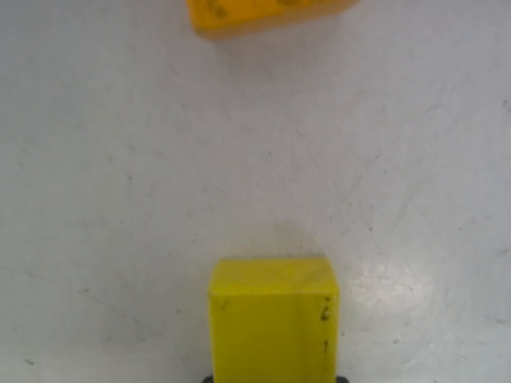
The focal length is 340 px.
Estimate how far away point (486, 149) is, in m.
0.08
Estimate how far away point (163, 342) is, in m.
0.09
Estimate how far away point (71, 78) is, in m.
0.07
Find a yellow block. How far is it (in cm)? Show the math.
Location: (272, 297)
Edge pixels: (214, 379), (334, 379)
Apparent span = 334 - 214 = 120 px
Real span ≈ 2.7 cm
Distance from the camera = focal length · real span / apparent span = 340 · 2.7 / 120 = 7.7 cm
